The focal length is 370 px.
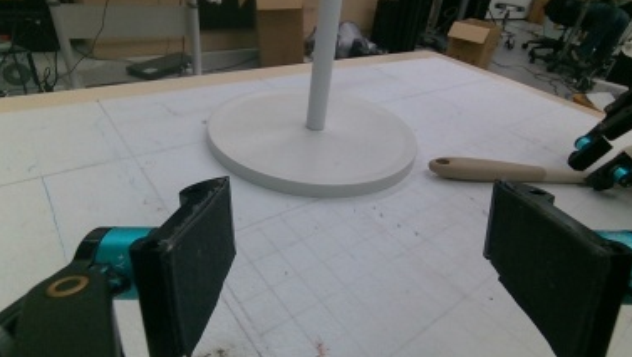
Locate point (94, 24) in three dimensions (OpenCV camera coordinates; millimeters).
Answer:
(-1028, -717, 1714)

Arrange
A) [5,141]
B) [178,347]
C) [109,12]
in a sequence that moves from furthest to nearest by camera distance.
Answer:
[109,12]
[5,141]
[178,347]

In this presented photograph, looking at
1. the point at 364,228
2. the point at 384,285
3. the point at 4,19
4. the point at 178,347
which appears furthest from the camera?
the point at 4,19

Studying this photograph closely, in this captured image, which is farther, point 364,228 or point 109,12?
point 109,12

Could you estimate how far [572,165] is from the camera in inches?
14.52

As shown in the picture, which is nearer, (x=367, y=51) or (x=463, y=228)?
(x=463, y=228)

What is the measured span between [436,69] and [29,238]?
0.613 metres

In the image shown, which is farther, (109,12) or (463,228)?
(109,12)

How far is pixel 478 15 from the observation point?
360.1 centimetres

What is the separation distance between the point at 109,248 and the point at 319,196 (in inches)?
8.85

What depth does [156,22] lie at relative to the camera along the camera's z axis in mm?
1850

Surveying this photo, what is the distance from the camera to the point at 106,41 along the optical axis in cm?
233.2

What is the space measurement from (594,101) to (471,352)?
2880mm

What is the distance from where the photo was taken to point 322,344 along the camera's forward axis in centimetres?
19.0

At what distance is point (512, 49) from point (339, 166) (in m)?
4.314

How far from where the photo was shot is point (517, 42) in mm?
3865

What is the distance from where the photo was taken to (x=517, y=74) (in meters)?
3.118

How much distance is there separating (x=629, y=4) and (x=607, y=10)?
0.990 ft

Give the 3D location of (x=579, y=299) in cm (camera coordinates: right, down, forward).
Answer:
(5.0, 2.3, 6.7)

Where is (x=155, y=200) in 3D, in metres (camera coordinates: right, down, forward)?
(-0.120, 0.016, 0.274)

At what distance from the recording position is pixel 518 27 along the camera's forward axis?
3.900 meters

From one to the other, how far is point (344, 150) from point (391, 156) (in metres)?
0.045

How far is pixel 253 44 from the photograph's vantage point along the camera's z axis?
9.183 feet
